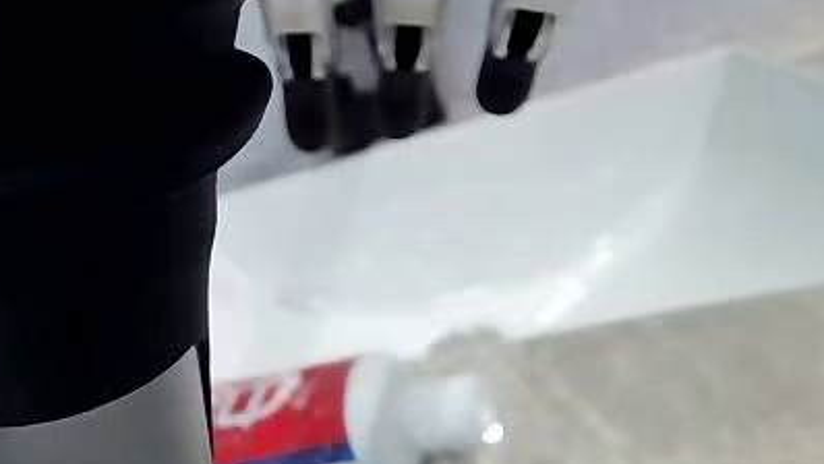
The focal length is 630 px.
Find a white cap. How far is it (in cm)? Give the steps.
Location: (450, 417)
Opposite edges: (446, 379), (454, 453)
Span in the image = √((454 - 446)² + (453 - 379)²) = 74 px
True span ≈ 1.8 cm
Distance from the camera = focal length × true span / span in the image = 630 × 1.8 / 74 = 15.3 cm
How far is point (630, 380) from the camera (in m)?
0.144
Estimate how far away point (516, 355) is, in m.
0.169
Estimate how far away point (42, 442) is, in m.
0.062
